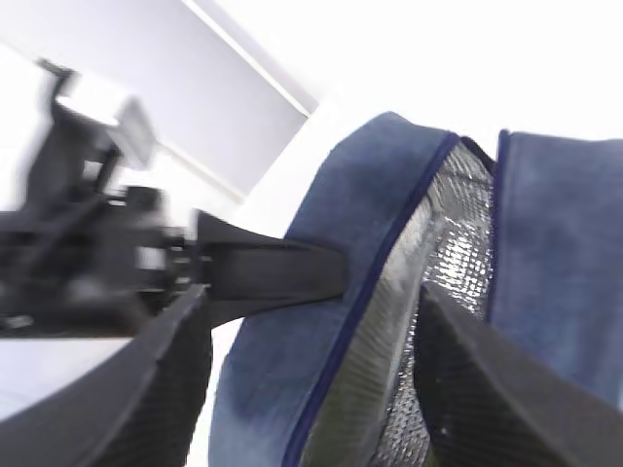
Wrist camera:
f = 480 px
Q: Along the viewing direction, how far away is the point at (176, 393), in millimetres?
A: 94 millimetres.
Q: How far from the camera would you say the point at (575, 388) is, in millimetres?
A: 75 millimetres.
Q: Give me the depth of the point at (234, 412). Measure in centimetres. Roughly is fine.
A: 17 centimetres.
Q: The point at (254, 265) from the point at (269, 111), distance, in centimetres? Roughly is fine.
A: 47 centimetres.
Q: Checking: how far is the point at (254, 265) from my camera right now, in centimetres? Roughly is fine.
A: 17 centimetres.
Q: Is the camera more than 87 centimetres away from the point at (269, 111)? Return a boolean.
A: False
